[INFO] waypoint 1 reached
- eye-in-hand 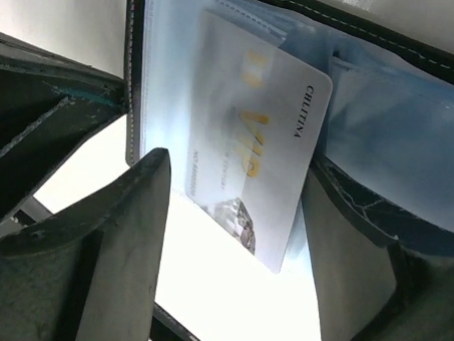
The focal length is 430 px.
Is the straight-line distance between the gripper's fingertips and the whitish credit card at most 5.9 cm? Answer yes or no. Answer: Yes.
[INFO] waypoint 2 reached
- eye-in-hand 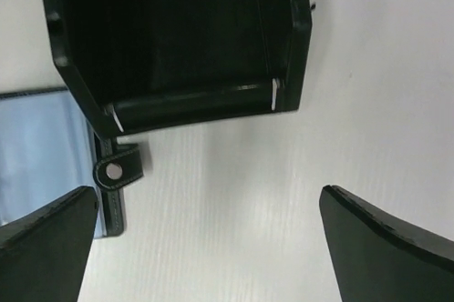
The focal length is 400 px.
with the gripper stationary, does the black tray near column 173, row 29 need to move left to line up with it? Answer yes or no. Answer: No.
